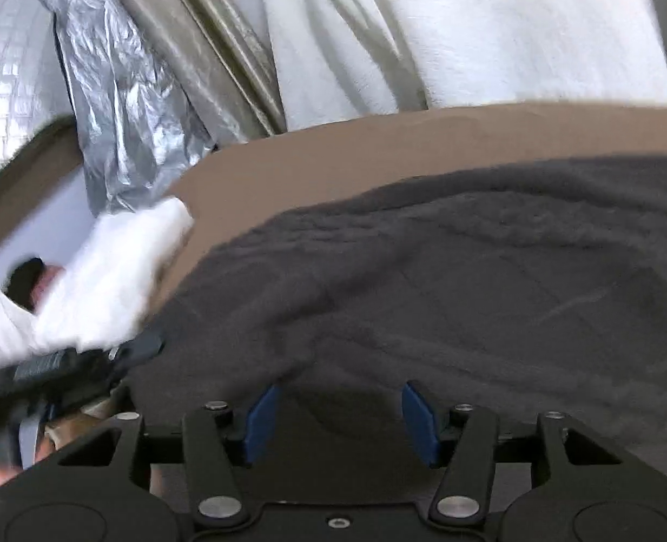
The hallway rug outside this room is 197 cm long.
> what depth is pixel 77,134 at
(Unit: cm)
97.3 cm.
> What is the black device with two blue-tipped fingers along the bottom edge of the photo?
A robot gripper
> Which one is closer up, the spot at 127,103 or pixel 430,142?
Pixel 430,142.
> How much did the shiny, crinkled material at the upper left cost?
The photo doesn't show its price, so I can't tell.
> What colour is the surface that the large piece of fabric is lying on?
The surface is brown.
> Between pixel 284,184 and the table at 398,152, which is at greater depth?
Pixel 284,184.
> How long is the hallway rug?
The hallway rug is 197 cm long.
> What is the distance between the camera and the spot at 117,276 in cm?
48.3 cm.
